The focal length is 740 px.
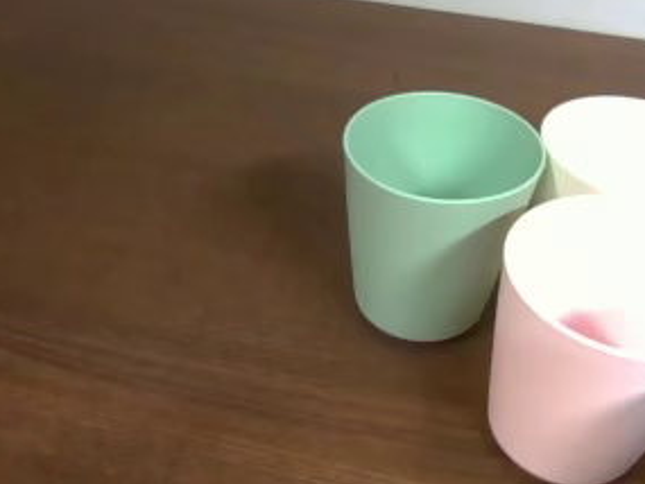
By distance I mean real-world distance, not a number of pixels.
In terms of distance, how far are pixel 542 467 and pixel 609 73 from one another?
34.9cm

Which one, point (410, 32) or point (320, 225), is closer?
point (320, 225)

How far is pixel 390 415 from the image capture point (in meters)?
0.284

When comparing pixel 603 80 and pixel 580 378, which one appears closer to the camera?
pixel 580 378

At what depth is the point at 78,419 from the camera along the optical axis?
27.9 centimetres

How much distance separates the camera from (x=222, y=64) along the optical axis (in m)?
0.506

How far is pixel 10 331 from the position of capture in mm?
312

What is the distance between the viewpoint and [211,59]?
1.679 feet

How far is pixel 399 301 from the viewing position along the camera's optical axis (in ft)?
0.978

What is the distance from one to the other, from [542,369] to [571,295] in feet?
0.193

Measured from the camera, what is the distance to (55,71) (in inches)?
19.39

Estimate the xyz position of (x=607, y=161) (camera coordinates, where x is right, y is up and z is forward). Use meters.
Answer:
(0.119, 0.033, 0.306)

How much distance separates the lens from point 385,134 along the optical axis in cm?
30.4

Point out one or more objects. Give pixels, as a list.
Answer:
- round pink plastic cup (621,340)

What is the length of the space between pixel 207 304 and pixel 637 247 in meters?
0.180

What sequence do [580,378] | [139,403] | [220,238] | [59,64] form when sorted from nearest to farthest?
[580,378] < [139,403] < [220,238] < [59,64]

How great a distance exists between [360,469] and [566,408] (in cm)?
8.0

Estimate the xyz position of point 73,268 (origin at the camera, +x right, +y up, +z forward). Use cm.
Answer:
(-11.6, -1.3, 34.4)
